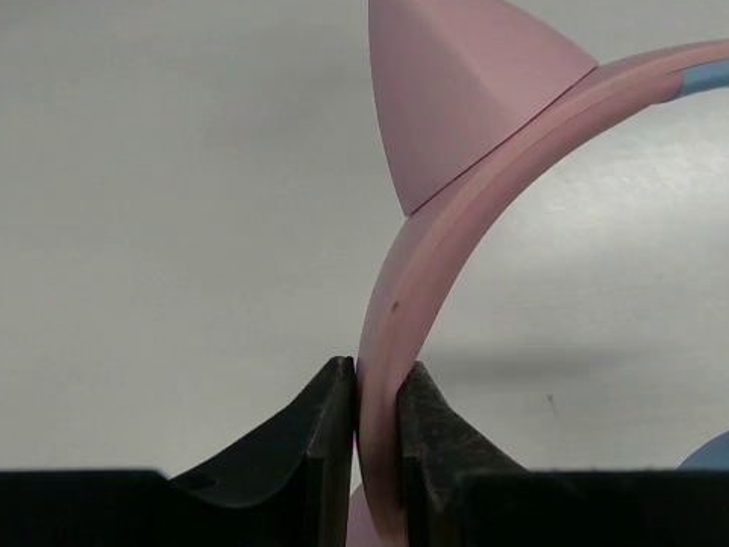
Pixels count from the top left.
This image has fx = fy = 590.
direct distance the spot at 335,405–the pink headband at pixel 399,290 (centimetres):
2.5
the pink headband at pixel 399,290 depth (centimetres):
11.6
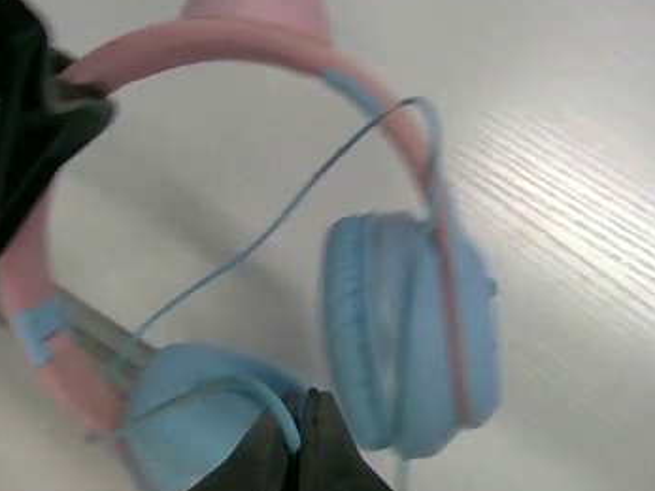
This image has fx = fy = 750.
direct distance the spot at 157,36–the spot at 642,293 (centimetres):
29.0
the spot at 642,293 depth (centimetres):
40.0
